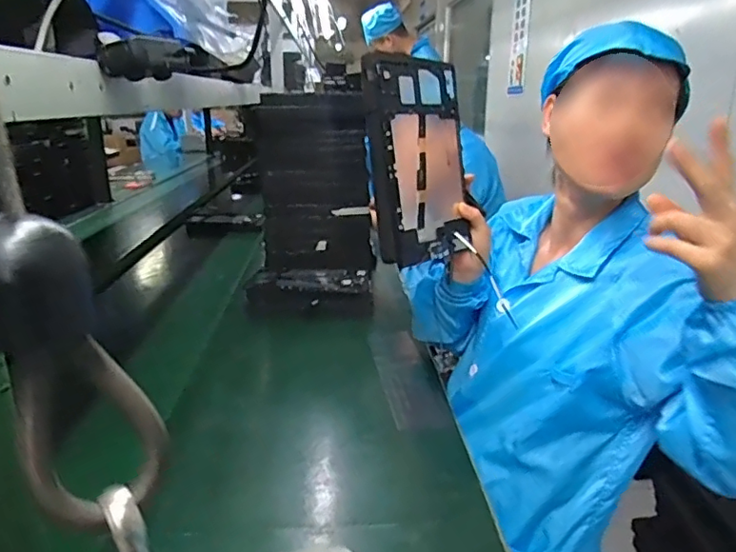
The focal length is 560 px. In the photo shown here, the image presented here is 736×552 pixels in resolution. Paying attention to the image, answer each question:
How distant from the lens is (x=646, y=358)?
64.8 centimetres

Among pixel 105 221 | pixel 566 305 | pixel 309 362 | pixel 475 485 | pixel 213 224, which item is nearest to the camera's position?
pixel 475 485

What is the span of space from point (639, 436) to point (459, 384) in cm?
26.2

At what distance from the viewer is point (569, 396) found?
712 mm

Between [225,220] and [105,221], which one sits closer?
[225,220]

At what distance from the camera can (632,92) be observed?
2.196 feet

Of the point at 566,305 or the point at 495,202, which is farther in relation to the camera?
the point at 495,202

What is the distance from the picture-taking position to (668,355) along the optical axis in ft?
1.994

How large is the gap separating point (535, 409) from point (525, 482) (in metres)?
0.104

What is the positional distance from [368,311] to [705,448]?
27.58 inches

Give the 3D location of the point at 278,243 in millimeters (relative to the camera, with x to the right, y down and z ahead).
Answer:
(-208, -77, 1314)

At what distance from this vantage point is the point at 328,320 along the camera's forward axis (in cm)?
112.9

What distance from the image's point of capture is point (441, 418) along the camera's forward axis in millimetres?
785

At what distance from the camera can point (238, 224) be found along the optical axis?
1.967m

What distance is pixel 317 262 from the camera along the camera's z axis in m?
1.336

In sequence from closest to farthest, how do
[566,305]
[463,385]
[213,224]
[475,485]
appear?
[475,485] → [566,305] → [463,385] → [213,224]

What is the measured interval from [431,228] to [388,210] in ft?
0.265

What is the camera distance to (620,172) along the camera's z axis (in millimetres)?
674

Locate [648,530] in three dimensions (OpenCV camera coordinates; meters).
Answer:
(0.778, 0.705, 1.524)

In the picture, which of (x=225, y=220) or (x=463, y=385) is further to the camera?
(x=225, y=220)

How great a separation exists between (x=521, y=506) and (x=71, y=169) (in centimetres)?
198.4

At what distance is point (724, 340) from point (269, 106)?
1.036 m

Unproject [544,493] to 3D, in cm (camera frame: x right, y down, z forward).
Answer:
(23.8, 29.4, 74.8)
